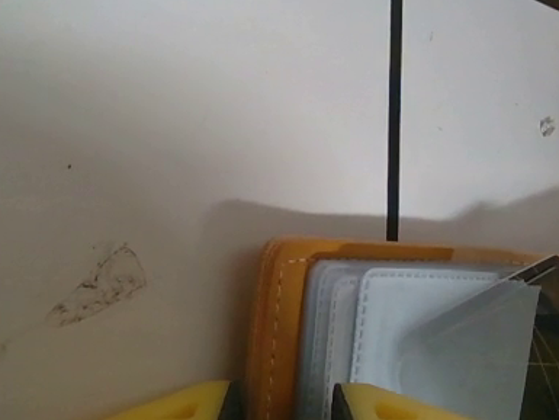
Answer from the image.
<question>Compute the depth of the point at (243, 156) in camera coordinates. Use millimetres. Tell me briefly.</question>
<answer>It's 98 millimeters away.</answer>
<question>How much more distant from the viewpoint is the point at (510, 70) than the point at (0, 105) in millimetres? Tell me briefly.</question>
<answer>Around 80 millimeters, I think.</answer>
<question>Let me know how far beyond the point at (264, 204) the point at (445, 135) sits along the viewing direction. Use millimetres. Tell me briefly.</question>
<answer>Roughly 34 millimeters.</answer>
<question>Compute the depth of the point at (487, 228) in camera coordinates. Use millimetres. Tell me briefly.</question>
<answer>149 millimeters.</answer>
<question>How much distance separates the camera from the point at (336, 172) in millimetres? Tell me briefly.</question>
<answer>About 112 millimeters.</answer>
